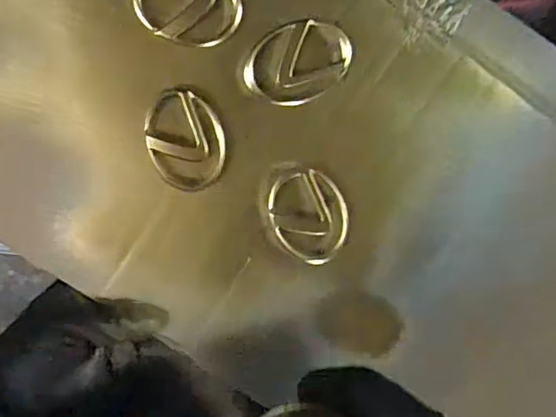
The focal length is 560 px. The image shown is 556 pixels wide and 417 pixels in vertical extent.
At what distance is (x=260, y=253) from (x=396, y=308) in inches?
3.83

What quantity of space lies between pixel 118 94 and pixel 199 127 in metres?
0.061

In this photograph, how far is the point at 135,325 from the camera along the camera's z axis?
356 mm

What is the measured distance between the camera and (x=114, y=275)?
1.205 ft

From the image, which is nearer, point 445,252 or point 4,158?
point 4,158

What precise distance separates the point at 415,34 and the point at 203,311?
0.217 m

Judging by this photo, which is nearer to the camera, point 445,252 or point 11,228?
point 11,228

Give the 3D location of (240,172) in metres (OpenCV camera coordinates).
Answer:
(-0.027, -0.023, 0.375)

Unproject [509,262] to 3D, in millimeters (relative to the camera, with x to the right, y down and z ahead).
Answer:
(141, 35, 393)

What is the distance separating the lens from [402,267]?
0.394 m

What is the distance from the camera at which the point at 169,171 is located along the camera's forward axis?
34.9 centimetres

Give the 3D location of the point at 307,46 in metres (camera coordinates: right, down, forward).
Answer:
(0.014, -0.097, 0.354)

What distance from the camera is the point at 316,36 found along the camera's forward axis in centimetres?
35.0

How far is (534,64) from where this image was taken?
0.395 m

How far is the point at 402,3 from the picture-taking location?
0.362 meters

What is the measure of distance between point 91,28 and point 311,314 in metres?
0.234

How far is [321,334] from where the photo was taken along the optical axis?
15.41 inches

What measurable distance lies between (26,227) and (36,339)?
0.243 feet

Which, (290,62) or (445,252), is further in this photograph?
(445,252)

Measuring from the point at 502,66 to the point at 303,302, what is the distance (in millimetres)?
196

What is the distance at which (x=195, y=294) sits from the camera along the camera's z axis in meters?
0.376
